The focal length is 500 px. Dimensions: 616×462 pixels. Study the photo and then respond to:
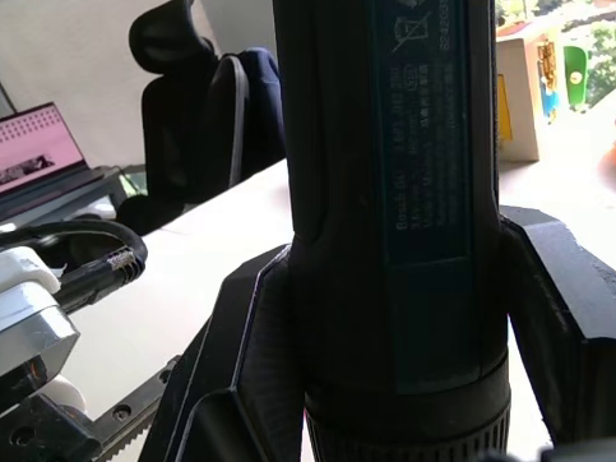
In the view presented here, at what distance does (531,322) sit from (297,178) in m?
0.04

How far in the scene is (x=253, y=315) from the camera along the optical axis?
2.81 inches

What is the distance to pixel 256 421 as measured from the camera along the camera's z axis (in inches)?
2.49

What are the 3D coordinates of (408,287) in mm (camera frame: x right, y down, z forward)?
(15, 8, 72)

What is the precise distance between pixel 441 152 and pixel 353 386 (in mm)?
39

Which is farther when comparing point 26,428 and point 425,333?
point 26,428

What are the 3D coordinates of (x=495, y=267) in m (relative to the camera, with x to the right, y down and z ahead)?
(0.029, 0.006, 0.074)

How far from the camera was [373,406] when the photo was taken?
0.256ft

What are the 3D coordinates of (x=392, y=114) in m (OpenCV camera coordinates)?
(0.011, -0.015, 0.065)

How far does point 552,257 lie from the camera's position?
0.213 ft

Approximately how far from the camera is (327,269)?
0.245 ft

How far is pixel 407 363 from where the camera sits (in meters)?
0.07

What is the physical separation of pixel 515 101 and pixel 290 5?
1.712 ft

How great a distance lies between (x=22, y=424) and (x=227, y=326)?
108 millimetres

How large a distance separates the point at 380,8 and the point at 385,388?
2.16 inches

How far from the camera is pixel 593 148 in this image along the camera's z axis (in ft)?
1.72

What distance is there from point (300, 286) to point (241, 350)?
17 mm

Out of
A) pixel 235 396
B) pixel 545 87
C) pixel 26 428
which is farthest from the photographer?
pixel 545 87

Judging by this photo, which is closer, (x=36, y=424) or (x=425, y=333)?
(x=425, y=333)

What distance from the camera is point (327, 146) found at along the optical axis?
6.9 centimetres

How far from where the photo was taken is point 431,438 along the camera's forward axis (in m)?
0.08

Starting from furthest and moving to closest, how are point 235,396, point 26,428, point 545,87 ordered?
point 545,87 > point 26,428 > point 235,396

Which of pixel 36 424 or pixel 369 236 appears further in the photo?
pixel 36 424
